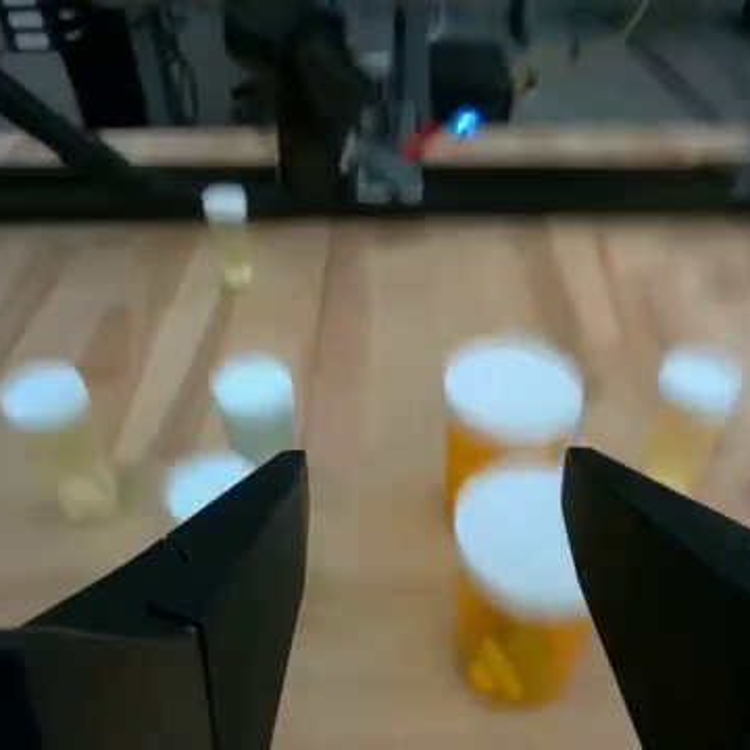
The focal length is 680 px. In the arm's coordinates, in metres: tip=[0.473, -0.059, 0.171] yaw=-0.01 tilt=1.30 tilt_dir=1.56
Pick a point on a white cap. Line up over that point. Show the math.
White cap: at (513, 548)
Going straight down, the gripper lands: below the image
Gap right in the image ≈ 0.022 m
Gap up in the image ≈ 0.033 m
Image right, in the arm's axes = (cos(yaw), sin(yaw)) = (cos(-0.01), sin(-0.01)) = (1.000, -0.010)
Image up, in the arm's axes = (-sin(yaw), cos(yaw)) = (0.010, 1.000)
Move = gap right · image right + gap up · image up = 0.022 · (1.000, -0.010) + 0.033 · (0.010, 1.000) = (0.022, 0.033) m
Goal = tip + move = (0.473, -0.059) + (0.022, 0.033) = (0.495, -0.026) m
Distance to move = √(0.022² + 0.033²) = 0.040 m
Lined up before the move (within 0.02 m)? 0.040 ≥ 0.02, so no
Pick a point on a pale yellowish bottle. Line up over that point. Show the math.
Pale yellowish bottle: at (221, 196)
Going straight down, the gripper lands: below the image
Gap right in the image ≈ -0.113 m
Gap up in the image ≈ 0.333 m
Image right, in the arm's axes = (cos(yaw), sin(yaw)) = (cos(-0.01), sin(-0.01)) = (1.000, -0.010)
Image up, in the arm's axes = (-sin(yaw), cos(yaw)) = (0.010, 1.000)
Move = gap right · image right + gap up · image up = -0.113 · (1.000, -0.010) + 0.333 · (0.010, 1.000) = (-0.110, 0.334) m
Goal = tip + move = (0.473, -0.059) + (-0.110, 0.334) = (0.363, 0.275) m
Distance to move = √((-0.110)² + 0.334²) = 0.352 m
Lined up before the move (within 0.02 m)? 0.352 ≥ 0.02, so no
